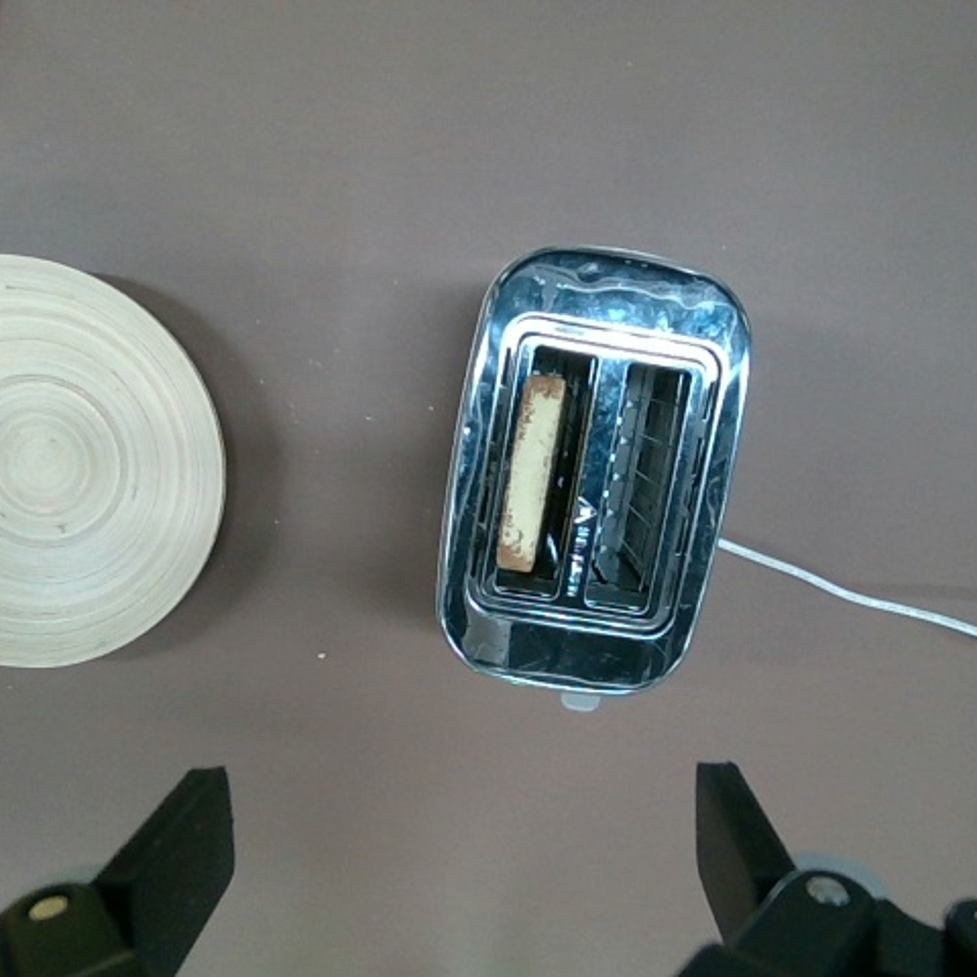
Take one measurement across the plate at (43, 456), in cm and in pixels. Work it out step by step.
Physical size ~ 30.2 cm
Edge pixels: (42, 261), (42, 666)
Size in pixels = 666 - 261 = 405 px
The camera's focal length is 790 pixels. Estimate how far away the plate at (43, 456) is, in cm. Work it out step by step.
Depth = focal length * physical size / size in pixels = 790 * 30.2 / 405 = 58.9 cm
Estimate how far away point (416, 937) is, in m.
0.678
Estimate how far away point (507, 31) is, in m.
0.565
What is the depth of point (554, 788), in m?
0.659
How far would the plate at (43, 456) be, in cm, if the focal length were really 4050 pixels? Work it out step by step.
Depth = focal length * physical size / size in pixels = 4050 * 30.2 / 405 = 302.0 cm
